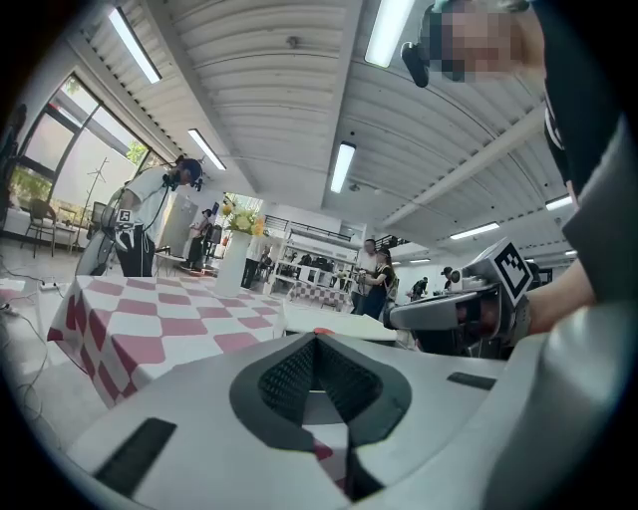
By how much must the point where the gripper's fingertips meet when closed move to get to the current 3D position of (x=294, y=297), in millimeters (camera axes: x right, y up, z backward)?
(-369, -570, -1991)

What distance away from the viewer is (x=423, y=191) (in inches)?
97.51

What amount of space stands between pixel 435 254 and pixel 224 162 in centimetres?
721.4

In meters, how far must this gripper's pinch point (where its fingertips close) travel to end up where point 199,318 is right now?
0.328

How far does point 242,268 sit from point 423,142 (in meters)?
2.520

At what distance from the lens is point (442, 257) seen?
4.661 m

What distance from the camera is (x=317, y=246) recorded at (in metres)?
4.078

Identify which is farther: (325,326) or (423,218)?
(423,218)

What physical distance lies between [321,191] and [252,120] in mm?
1981

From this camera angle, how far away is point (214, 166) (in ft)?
10.736

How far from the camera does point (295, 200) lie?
13.491ft

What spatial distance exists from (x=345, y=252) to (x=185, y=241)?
15.001 feet

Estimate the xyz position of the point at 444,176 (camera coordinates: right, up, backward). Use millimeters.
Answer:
(2070, 1292, -1914)

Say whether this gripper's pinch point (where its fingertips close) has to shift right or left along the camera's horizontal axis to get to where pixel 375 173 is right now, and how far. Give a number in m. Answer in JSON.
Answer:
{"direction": "right", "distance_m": 1.021}

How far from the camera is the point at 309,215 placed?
471.7 cm

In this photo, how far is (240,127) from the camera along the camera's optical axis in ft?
6.364

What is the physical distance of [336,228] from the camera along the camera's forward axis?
472.7 centimetres

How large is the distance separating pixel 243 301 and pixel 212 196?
16.895 ft

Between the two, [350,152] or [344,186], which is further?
[344,186]

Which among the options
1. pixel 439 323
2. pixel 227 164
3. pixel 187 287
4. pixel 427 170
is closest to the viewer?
pixel 439 323

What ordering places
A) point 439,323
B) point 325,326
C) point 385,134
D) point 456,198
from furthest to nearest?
point 456,198, point 385,134, point 325,326, point 439,323

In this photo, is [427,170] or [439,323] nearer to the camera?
[439,323]

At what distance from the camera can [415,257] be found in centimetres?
533.5

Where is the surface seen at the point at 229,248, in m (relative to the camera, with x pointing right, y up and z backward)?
(-0.326, 0.021, -0.499)

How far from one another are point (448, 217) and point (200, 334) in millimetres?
4335

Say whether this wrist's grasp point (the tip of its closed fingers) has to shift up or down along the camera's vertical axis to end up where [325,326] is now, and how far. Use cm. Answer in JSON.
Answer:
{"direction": "down", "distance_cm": 8.4}

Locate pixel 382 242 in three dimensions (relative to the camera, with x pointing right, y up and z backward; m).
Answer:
(2.456, 0.459, -5.634)
